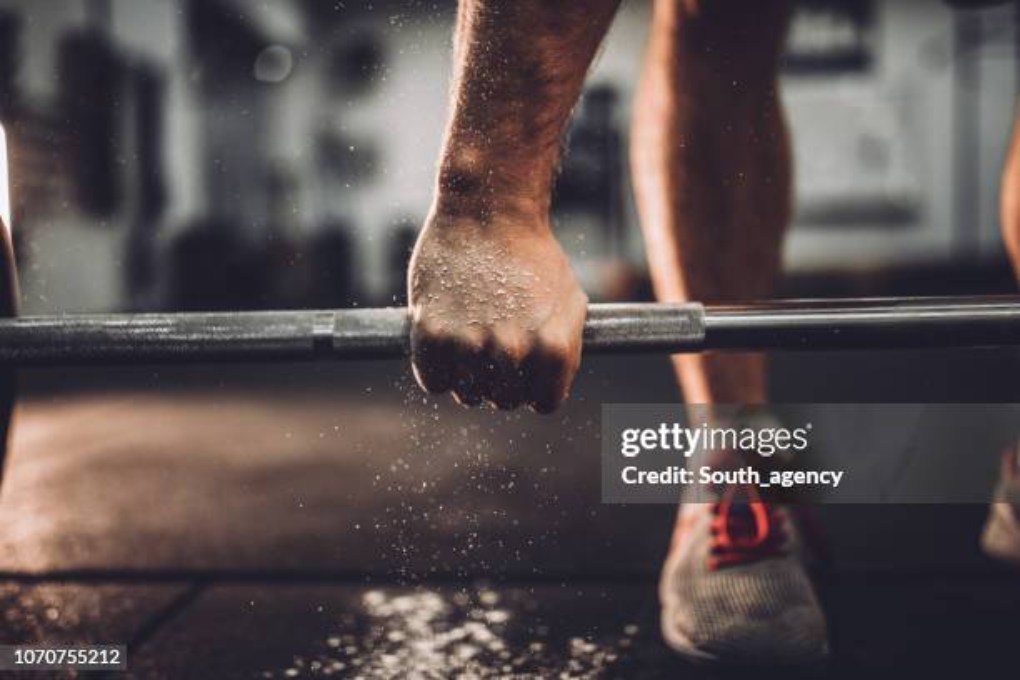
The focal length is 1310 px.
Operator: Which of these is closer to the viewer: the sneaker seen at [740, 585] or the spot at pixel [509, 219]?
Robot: spot at pixel [509, 219]
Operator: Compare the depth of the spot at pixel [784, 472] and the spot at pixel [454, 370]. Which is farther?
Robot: spot at pixel [784, 472]
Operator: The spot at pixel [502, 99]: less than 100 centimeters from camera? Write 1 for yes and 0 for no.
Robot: 1
